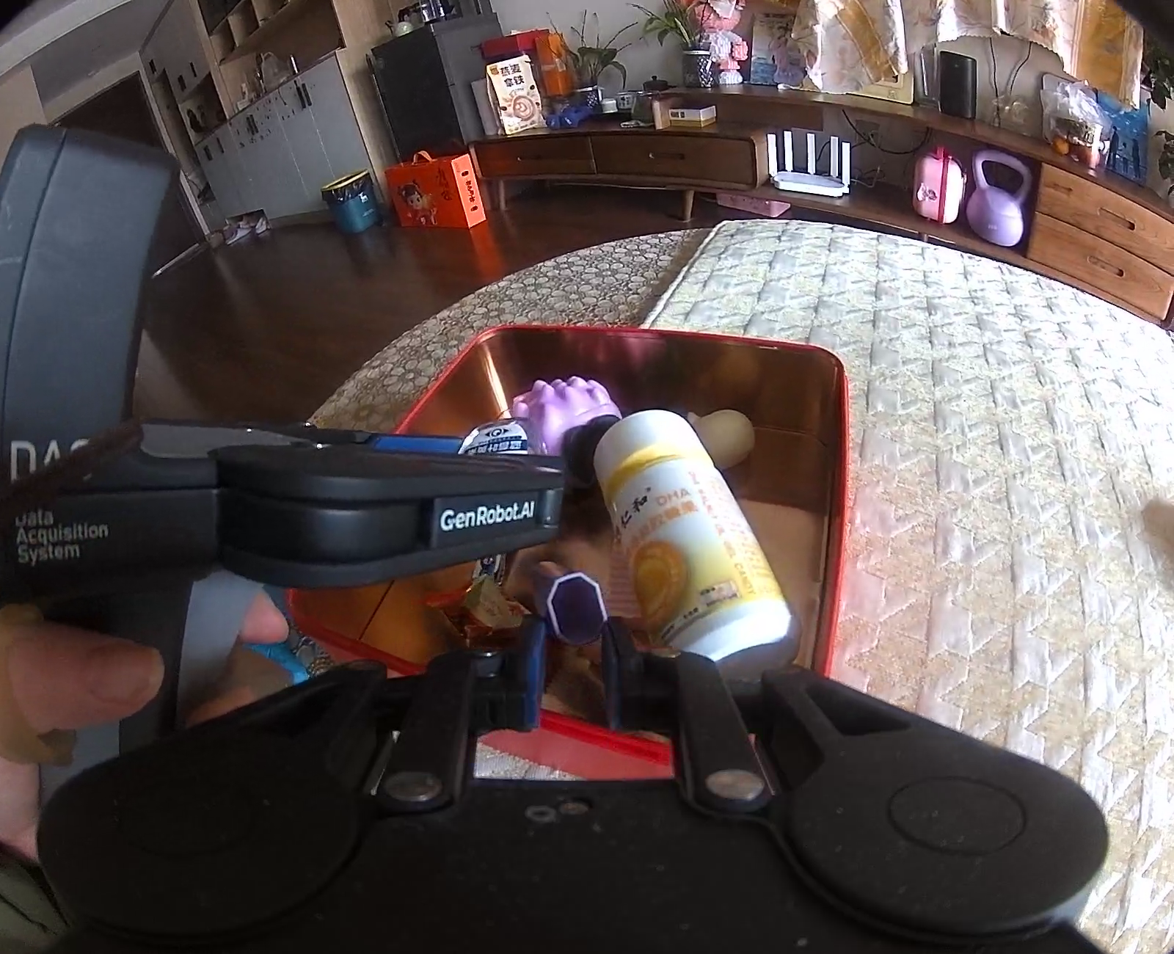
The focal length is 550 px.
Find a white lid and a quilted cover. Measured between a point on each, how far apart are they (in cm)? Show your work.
White lid: at (646, 428), depth ≈ 20.3 cm
Quilted cover: at (1009, 584), depth ≈ 18.7 cm
Difference across the image ≈ 18.0 cm
Depth difference = 20.3 − 18.7 = 1.6 cm
Distance = √(difference across the image² + depth difference²) = √(18.0² + 1.6²) = 18.1 cm
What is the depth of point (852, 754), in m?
0.057
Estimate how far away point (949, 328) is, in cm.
31.2
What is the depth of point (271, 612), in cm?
13.0
